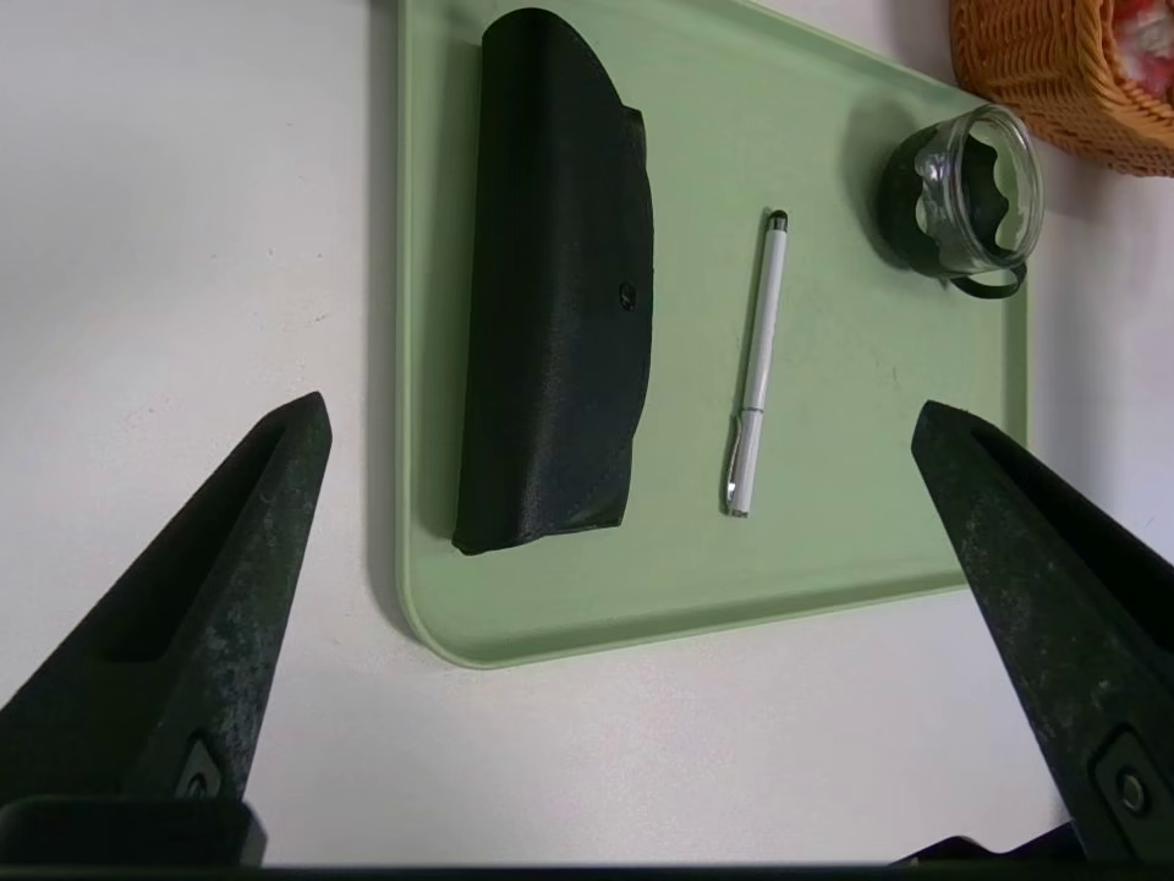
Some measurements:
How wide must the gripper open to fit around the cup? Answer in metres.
roughly 0.084 m
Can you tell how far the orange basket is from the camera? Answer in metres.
roughly 0.387 m
